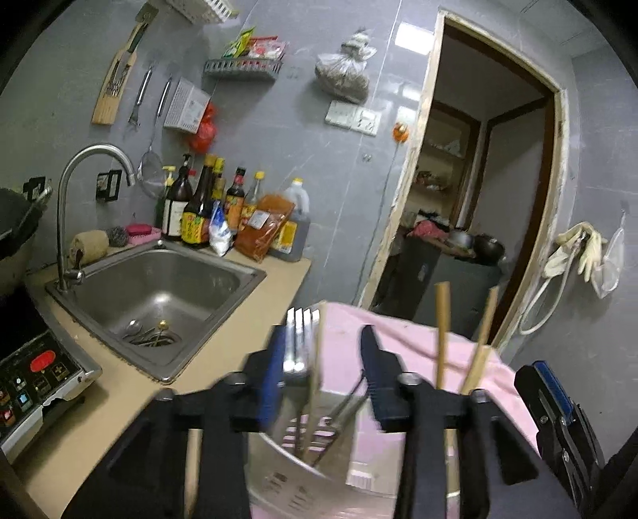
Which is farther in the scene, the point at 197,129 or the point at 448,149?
the point at 448,149

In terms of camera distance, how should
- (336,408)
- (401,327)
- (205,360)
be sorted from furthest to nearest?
(401,327), (205,360), (336,408)

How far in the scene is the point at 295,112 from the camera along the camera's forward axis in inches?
27.41

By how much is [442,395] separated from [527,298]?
1.109 m

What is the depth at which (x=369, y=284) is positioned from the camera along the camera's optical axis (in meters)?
0.862

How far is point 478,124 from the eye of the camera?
158.7 cm

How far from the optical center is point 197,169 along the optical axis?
76.1 cm

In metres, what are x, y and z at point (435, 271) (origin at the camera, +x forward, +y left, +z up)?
(1.167, -0.595, -0.014)

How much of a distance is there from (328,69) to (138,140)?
590 millimetres

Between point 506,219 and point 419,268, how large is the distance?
0.716 metres

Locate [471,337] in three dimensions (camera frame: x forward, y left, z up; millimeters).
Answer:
(1299, -957, -437)

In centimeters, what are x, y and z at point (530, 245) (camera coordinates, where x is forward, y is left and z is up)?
(80.9, -95.9, 10.6)

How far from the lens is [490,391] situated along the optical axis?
35.1 centimetres

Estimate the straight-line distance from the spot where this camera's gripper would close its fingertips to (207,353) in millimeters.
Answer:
244

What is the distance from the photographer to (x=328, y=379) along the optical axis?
0.325 metres

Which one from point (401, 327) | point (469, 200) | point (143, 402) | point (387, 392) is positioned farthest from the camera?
point (469, 200)

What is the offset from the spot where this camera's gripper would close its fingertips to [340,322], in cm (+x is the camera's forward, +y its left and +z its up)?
(33.7, -3.9, -7.0)

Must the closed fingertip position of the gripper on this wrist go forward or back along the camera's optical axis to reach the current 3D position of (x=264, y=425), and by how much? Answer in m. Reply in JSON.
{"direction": "back", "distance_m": 0.067}

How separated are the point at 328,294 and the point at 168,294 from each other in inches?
21.22

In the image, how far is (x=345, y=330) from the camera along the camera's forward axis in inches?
17.60

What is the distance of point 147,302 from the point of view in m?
0.539

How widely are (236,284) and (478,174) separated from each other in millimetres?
2060

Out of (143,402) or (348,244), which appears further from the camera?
(348,244)

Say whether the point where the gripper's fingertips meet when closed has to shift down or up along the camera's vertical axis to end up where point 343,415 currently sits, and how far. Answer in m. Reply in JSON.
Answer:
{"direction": "down", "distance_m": 0.066}

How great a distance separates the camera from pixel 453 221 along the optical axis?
1.875m

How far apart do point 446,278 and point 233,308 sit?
1120mm

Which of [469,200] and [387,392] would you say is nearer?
[387,392]
